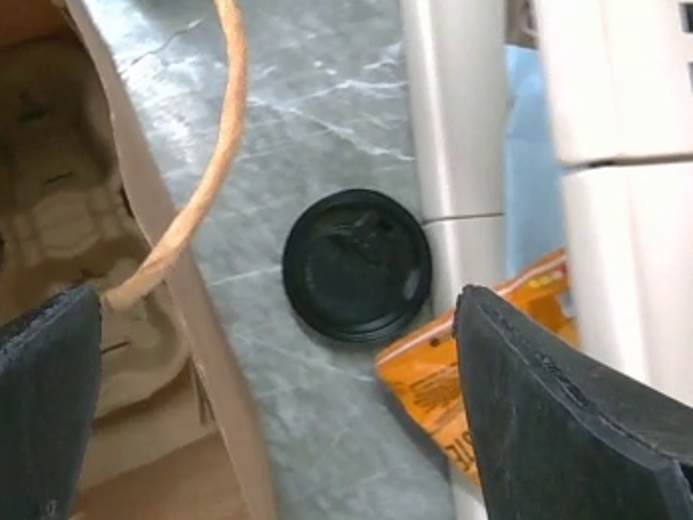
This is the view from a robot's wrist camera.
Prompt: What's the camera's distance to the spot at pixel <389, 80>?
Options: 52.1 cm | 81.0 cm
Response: 52.1 cm

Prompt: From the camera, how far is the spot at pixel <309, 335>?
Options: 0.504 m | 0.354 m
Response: 0.504 m

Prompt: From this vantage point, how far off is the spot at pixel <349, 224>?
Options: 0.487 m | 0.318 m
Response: 0.487 m

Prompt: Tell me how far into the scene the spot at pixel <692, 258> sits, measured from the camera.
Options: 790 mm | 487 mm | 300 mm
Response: 300 mm

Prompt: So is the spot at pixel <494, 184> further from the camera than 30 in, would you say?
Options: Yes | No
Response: No

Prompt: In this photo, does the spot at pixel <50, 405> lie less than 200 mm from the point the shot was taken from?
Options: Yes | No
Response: Yes

